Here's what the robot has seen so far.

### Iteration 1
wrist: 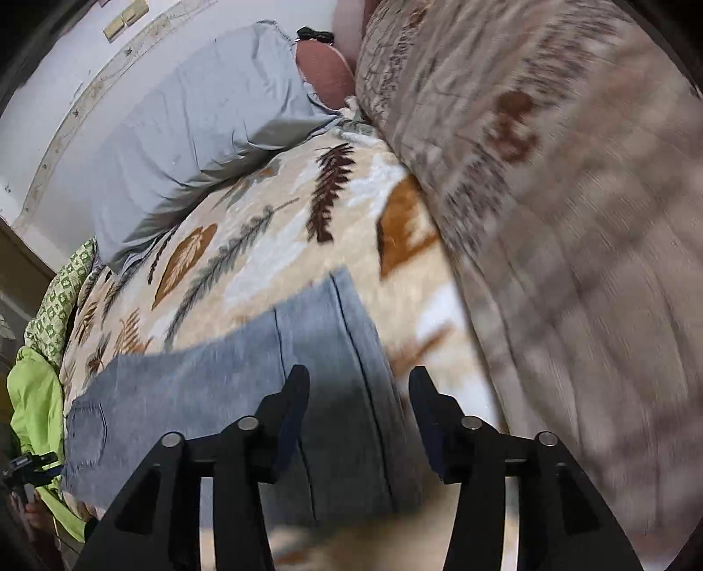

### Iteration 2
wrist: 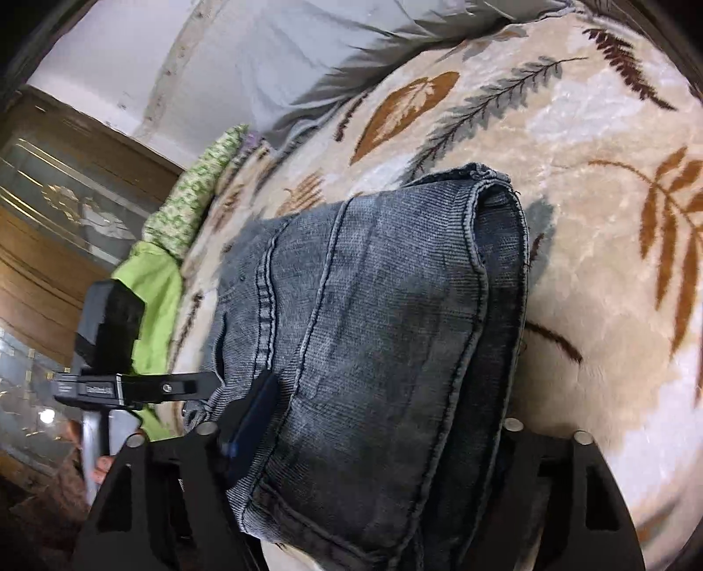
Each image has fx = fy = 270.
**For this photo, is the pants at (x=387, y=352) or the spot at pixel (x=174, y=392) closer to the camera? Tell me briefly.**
Should be the pants at (x=387, y=352).

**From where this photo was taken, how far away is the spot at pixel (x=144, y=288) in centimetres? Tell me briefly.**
Maybe 51.2cm.

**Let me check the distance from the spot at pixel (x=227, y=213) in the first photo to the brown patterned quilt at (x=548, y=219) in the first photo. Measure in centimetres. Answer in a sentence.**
It's about 44.3cm.

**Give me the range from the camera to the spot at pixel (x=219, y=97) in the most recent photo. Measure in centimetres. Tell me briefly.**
70.2cm, roughly.

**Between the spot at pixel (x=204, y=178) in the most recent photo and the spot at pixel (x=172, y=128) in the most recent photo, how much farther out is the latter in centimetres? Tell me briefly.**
18.4cm behind.

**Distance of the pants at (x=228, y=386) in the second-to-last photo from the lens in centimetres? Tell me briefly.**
20.7cm.

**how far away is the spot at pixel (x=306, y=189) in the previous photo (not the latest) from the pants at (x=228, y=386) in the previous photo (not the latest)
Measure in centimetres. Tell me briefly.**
Around 26.8cm.

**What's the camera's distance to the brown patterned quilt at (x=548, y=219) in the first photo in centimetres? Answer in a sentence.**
That's 11.0cm.

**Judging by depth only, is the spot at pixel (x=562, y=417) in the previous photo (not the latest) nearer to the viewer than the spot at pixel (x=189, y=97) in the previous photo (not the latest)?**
Yes

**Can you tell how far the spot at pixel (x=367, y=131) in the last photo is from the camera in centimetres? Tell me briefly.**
Close to 28.0cm.

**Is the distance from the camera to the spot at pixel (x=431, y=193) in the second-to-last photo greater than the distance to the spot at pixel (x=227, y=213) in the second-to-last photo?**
No

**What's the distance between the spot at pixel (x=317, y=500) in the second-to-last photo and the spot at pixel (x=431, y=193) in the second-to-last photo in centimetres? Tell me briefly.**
Estimated: 26.5cm.

